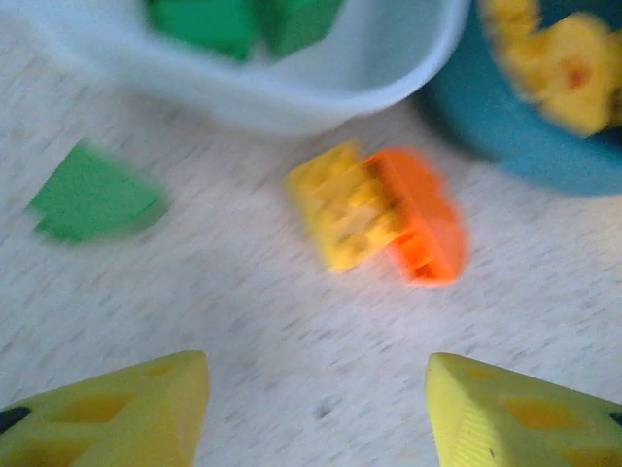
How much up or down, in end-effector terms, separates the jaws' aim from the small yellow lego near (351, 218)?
Up: 0.6 cm.

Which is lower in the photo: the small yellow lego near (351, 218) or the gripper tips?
The gripper tips.

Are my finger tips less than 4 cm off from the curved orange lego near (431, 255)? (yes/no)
No.

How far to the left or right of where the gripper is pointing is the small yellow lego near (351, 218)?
Right: 1.4 cm.

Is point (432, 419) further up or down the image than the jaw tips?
Down.

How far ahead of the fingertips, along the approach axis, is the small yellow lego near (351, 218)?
7.8 cm.

